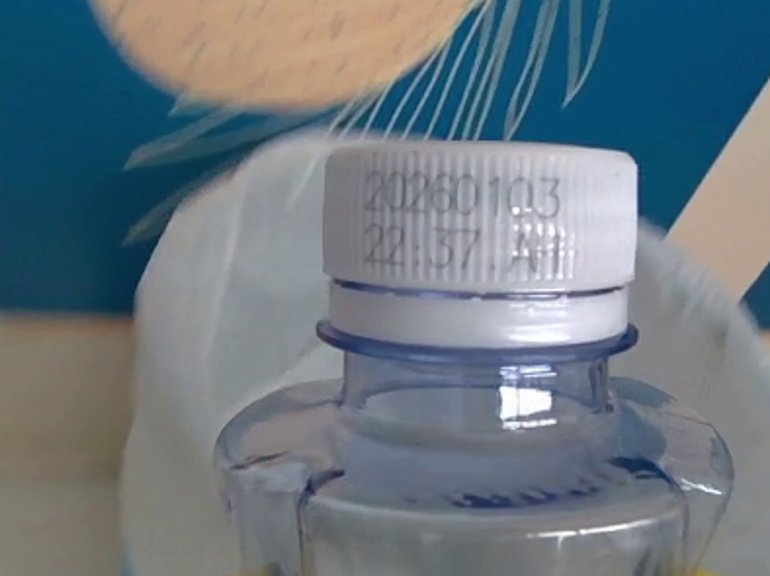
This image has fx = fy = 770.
When handing tools across in bottom-to-top image order, which of the small bottle located at (475, 522) or the white cap located at (458, 245) passes over first?
A: the small bottle
B: the white cap
Answer:
A
In top-left-origin pixel coordinates, would checking whether the y of the white cap located at (458, 245) exceeds the y of the small bottle located at (475, 522) return true?
A: yes
B: no
Answer:
B
